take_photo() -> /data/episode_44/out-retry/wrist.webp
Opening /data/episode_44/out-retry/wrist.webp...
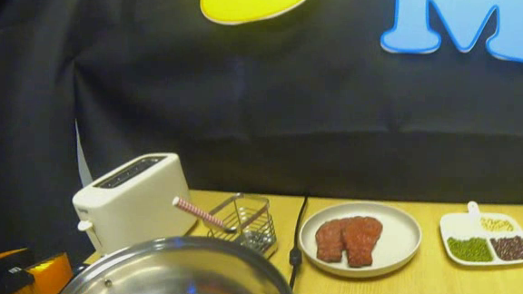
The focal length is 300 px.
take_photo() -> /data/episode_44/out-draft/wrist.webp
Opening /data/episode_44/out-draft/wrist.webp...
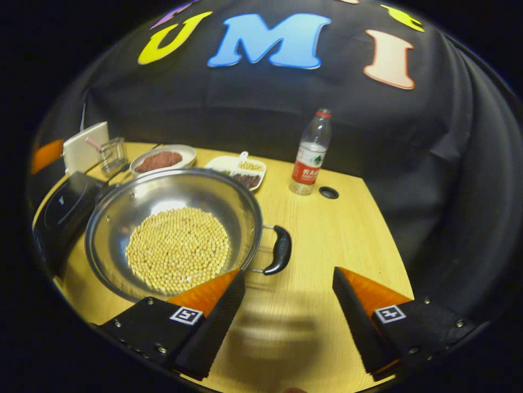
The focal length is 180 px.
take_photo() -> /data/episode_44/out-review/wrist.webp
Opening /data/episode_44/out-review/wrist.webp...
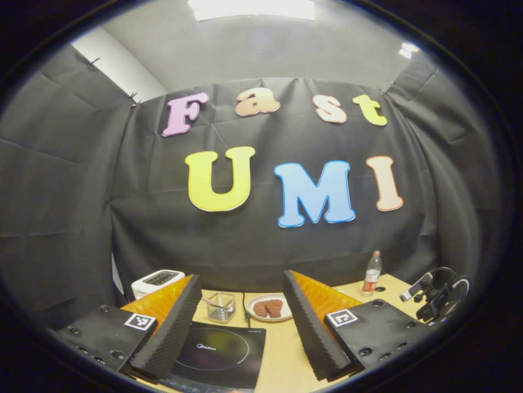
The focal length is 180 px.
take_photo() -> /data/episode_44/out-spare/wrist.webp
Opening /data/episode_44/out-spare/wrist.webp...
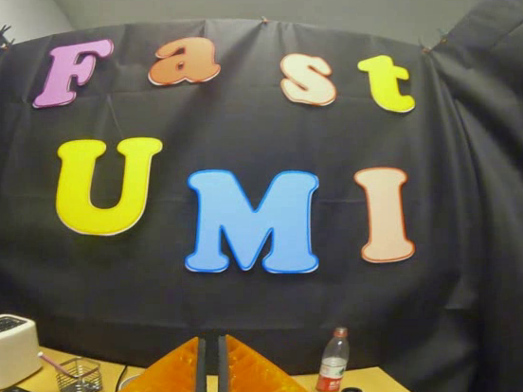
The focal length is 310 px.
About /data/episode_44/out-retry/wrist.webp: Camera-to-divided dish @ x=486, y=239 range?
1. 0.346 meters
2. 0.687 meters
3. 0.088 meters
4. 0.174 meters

1

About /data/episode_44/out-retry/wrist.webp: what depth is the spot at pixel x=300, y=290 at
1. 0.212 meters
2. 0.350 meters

2

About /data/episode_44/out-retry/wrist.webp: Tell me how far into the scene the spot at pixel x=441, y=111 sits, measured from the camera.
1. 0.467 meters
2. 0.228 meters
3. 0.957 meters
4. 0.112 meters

1

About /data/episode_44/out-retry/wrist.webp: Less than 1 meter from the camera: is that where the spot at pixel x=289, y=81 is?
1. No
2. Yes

2

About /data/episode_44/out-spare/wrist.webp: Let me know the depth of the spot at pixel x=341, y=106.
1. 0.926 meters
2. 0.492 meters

1

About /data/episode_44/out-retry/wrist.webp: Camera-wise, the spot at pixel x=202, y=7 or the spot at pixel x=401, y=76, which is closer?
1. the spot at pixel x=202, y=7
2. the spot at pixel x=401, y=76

2

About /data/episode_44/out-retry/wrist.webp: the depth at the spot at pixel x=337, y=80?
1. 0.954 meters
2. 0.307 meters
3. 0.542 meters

3

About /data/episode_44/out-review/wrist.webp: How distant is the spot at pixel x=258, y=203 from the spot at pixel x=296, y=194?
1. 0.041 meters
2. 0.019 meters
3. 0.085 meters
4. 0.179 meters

4

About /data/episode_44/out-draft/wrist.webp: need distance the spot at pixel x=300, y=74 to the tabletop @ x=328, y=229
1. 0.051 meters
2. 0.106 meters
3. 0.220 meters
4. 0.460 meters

4

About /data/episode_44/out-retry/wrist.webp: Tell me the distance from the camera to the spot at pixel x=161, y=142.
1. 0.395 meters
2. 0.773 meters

2

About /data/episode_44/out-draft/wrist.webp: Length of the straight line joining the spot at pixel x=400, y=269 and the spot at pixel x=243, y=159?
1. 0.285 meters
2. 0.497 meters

2

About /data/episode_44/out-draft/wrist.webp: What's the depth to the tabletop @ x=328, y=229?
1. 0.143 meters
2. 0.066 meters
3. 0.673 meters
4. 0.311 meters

4

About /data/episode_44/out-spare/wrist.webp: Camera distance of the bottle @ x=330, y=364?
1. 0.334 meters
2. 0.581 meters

2

